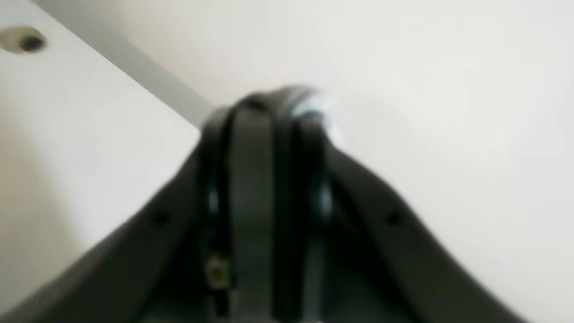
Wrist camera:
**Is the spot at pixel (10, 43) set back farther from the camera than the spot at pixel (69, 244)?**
Yes

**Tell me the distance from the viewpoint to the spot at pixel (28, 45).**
About 73.8 cm

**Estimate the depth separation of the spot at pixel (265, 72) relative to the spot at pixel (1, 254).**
About 23.8 cm

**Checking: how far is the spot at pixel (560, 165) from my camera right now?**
About 56.1 cm

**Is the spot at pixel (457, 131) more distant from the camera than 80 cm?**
No

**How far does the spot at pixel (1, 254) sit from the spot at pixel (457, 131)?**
About 51.8 cm

